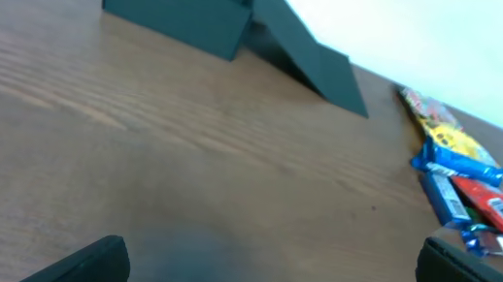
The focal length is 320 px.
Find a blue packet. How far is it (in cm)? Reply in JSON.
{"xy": [437, 160], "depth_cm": 46.0}
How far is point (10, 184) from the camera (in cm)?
22.5
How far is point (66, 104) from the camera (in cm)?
29.0
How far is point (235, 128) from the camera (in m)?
0.367
